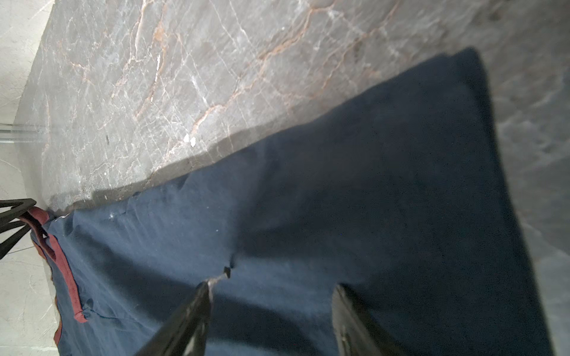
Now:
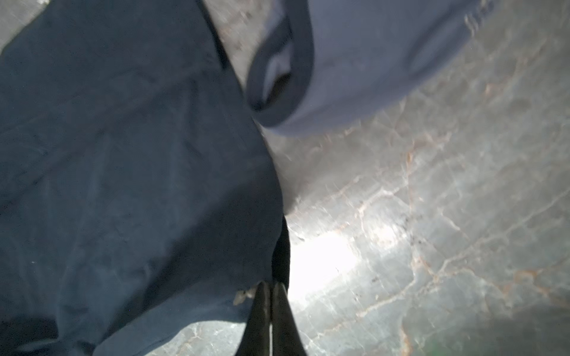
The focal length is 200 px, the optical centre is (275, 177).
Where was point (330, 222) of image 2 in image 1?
out of view
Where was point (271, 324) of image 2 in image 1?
on the gripper
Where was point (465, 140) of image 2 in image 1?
out of view
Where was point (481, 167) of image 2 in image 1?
out of view
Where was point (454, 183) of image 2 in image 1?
out of view
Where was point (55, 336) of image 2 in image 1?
out of view
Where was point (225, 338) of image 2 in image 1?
out of view
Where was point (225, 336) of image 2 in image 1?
out of view
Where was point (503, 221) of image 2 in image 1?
out of view
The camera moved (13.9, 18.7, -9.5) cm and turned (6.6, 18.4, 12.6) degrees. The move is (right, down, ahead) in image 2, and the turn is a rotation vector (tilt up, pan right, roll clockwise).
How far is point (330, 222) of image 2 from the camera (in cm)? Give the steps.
Same point in image 1: out of view, so can't triangulate
Depth ≈ 17.8 cm
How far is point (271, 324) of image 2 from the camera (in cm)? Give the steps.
Same point in image 1: it moves with the camera, so can't triangulate
Depth ≈ 6.9 cm
